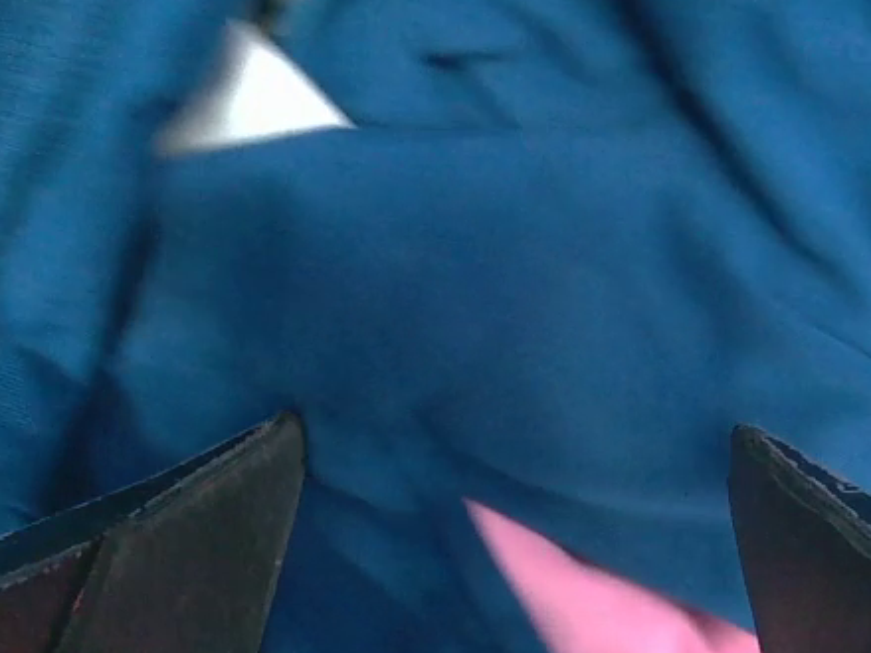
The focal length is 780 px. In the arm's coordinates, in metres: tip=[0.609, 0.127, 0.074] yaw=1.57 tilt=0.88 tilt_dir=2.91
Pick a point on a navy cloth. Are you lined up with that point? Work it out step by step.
Navy cloth: at (798, 153)
Spot straight below the gripper: (512, 439)
Gap right in the picture ~ 0.059 m
Gap up in the picture ~ 0.058 m
Picture right, in the arm's axes = (cos(yaw), sin(yaw)) = (cos(1.57), sin(1.57)) = (0.001, 1.000)
Picture up, in the arm's axes = (-sin(yaw), cos(yaw)) = (-1.000, 0.001)
Move = gap right * picture right + gap up * picture up = 0.059 * (0.001, 1.000) + 0.058 * (-1.000, 0.001) = (-0.058, 0.059) m
Target = tip + move = (0.609, 0.127) + (-0.058, 0.059) = (0.551, 0.186) m
Length of the move = sqrt((-0.058)**2 + 0.059**2) = 0.083 m
Lined up (within 0.02 m)? 0.083 >= 0.02, so no
